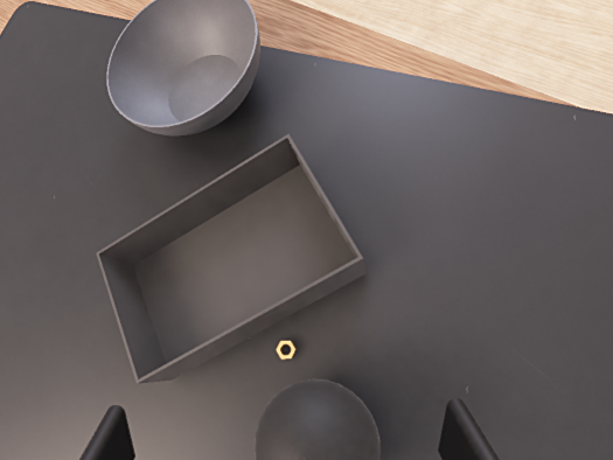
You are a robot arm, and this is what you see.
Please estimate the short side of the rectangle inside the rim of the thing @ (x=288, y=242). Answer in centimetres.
8.0
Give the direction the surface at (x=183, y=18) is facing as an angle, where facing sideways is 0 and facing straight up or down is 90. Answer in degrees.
30
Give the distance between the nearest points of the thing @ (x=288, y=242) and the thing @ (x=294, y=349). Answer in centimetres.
1.2
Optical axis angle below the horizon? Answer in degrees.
67
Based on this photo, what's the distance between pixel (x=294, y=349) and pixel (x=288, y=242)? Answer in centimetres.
6.4
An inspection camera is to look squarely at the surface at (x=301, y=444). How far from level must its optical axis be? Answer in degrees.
81
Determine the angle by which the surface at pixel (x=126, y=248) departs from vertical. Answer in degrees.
0
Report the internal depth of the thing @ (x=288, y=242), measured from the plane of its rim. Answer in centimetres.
3.1
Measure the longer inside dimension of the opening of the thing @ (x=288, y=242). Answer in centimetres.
13.2
